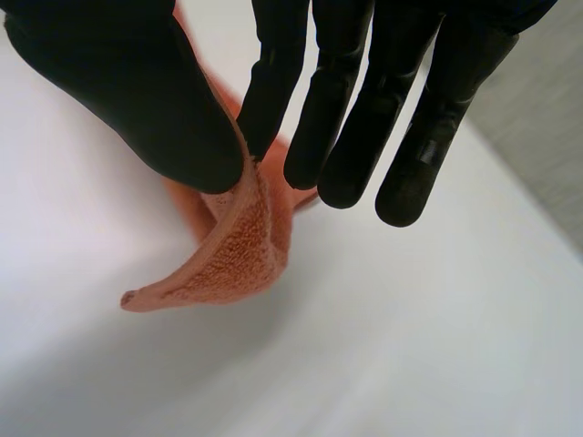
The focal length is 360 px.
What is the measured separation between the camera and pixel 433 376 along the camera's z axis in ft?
1.144

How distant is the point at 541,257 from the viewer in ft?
1.822

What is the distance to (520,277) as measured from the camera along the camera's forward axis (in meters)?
0.502

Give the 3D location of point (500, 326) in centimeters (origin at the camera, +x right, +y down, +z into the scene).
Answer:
(25.8, 13.5, 43.2)

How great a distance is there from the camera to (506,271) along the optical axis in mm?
493

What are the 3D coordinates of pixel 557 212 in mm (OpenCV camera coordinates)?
(461, -5, 609)

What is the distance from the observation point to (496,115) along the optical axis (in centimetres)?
62.0

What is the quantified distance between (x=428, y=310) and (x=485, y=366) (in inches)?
3.44

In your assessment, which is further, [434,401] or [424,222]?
[424,222]

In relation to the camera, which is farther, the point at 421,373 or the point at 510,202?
the point at 510,202

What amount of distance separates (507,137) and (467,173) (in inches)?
4.86

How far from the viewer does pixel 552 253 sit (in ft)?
1.888

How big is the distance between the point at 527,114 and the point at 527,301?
314mm

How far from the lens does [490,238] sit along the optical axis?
0.516m

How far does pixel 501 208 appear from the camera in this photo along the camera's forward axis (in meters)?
0.575

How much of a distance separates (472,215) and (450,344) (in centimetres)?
22.3

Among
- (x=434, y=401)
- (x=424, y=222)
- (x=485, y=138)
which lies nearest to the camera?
(x=434, y=401)

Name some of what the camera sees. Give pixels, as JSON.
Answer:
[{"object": "towel", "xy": [228, 255]}]
